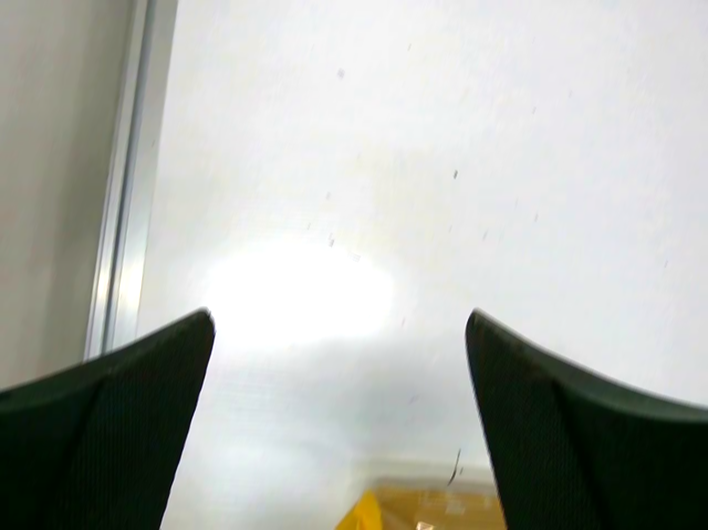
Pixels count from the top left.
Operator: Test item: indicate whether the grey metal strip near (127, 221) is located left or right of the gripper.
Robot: left
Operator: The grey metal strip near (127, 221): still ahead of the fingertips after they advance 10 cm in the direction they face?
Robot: yes
